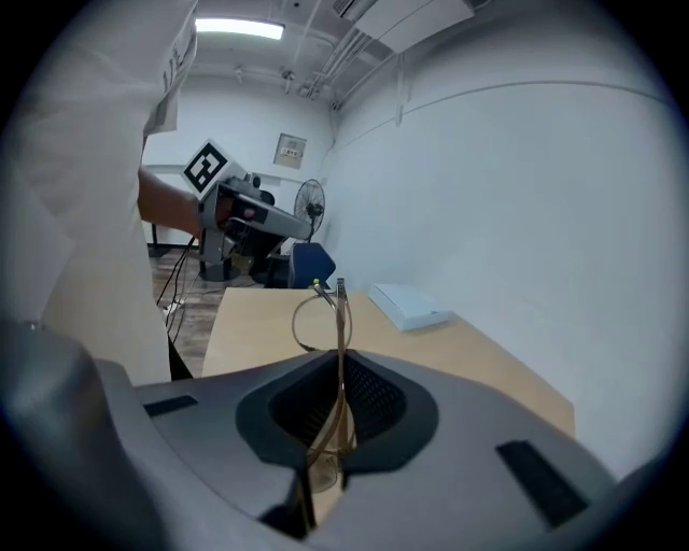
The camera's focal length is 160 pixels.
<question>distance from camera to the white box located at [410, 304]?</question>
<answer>approximately 60.5 centimetres</answer>
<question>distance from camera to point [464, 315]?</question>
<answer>approximately 69.4 centimetres</answer>
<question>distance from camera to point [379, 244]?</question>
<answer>approximately 132.7 centimetres</answer>
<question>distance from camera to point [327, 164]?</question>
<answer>approximately 246.2 centimetres</answer>
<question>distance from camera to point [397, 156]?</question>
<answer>approximately 114.1 centimetres</answer>
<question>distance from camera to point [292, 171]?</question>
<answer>approximately 237.4 centimetres</answer>
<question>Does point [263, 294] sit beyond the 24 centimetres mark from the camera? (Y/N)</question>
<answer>Y</answer>
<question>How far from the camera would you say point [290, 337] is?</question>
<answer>approximately 39.4 centimetres</answer>
